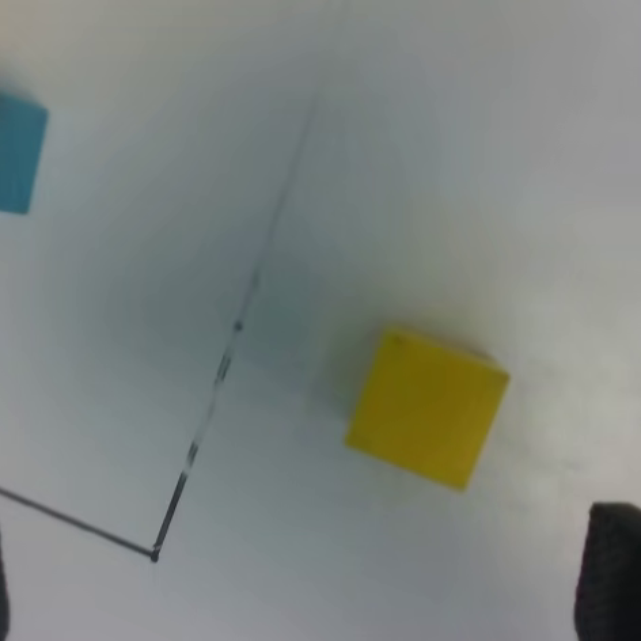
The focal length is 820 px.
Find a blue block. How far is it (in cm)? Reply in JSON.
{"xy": [16, 128], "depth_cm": 29.3}
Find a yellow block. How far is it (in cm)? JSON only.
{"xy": [429, 399], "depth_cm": 26.3}
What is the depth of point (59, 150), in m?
0.32
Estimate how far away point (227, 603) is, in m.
0.32
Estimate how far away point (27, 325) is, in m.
0.32
